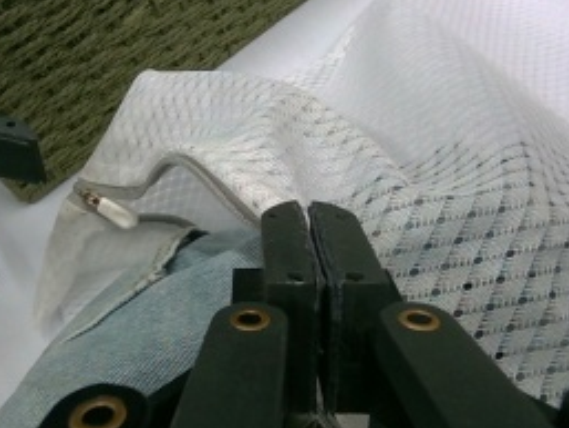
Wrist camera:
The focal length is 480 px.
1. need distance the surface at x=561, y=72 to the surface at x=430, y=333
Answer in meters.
About 0.279 m
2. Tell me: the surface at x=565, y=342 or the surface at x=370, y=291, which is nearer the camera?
The surface at x=370, y=291
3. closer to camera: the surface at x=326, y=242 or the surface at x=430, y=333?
The surface at x=430, y=333
